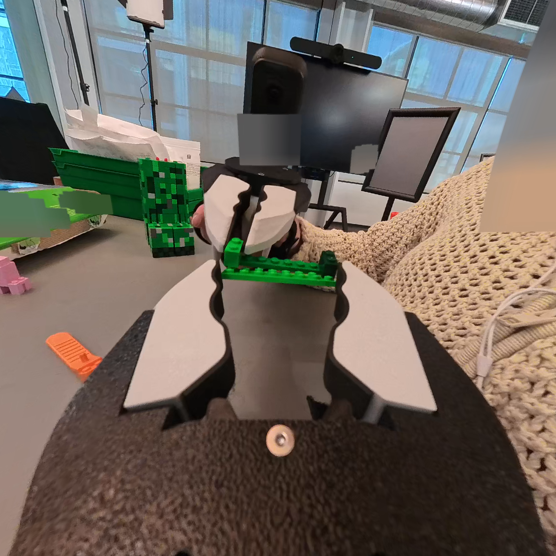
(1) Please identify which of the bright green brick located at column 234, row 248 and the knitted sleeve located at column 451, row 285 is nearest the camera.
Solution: The bright green brick
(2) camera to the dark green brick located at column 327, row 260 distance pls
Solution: 13.3 cm
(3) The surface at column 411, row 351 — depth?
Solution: 7.4 cm
